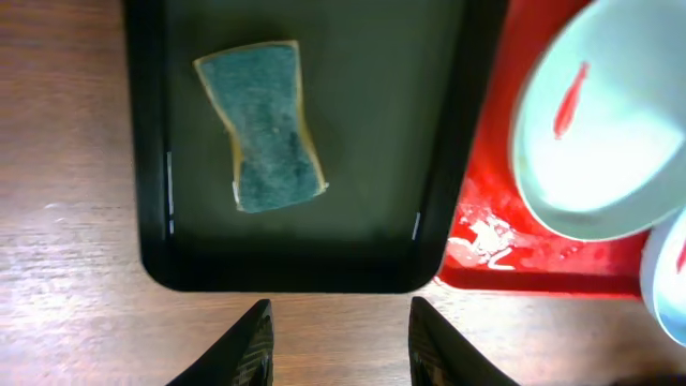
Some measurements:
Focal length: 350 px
<question>Estimate the offset from the camera to the sponge in cm, expressed along x right, y forward, z up.</question>
<answer>(-5.0, 18.5, 6.4)</answer>
